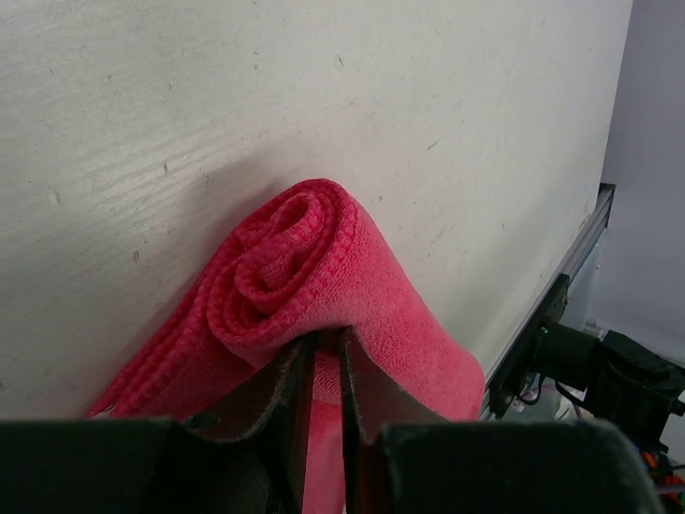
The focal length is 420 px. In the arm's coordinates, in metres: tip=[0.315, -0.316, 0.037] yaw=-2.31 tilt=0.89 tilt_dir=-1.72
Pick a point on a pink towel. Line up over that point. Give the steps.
Pink towel: pixel (307, 265)
Where the gripper would land: (326, 329)
Error right in the picture ≈ -0.012 m
Error up in the picture ≈ 0.030 m
Picture right, in the arm's axes = (cos(yaw), sin(yaw)) = (cos(-2.31), sin(-2.31)) = (-0.674, -0.739)
Picture up, in the arm's axes = (-sin(yaw), cos(yaw)) = (0.739, -0.674)
Move = error right × picture right + error up × picture up = -0.012 × (-0.674, -0.739) + 0.030 × (0.739, -0.674) = (0.030, -0.011) m
Target = tip + move = (0.315, -0.316) + (0.030, -0.011) = (0.345, -0.327) m
Length of the move = √(0.030² + (-0.011)²) = 0.032 m
Lined up before the move (within 0.02 m)? 0.032 ≥ 0.02, so no
